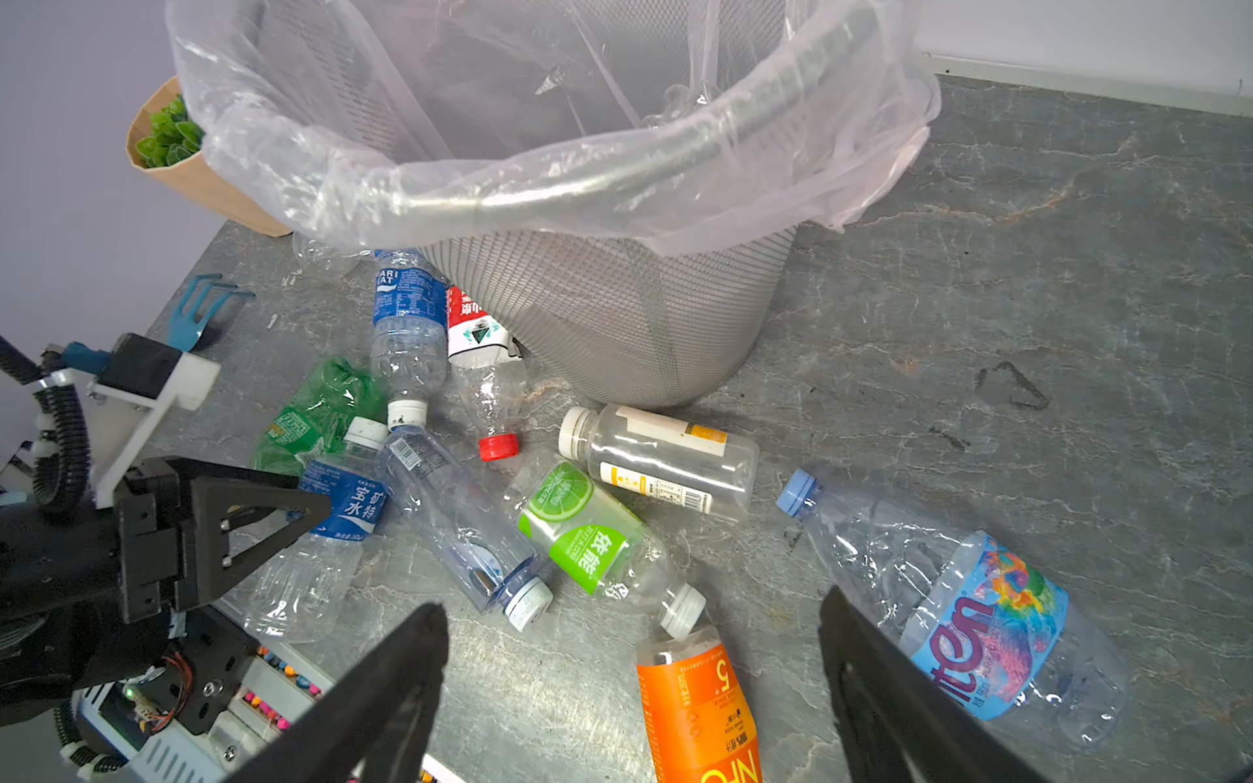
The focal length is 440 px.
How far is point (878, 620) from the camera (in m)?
0.283
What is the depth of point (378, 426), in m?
0.386
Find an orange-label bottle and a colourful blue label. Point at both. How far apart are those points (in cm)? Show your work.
Orange-label bottle: pixel (698, 719), depth ≈ 26.3 cm
Colourful blue label: pixel (985, 650), depth ≈ 25.6 cm
Difference across the image ≈ 17.1 cm
Depth difference = 26.3 − 25.6 = 0.7 cm
Straight-line distance = √(difference across the image² + depth difference²) = √(17.1² + 0.7²) = 17.1 cm
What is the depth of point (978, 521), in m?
0.317
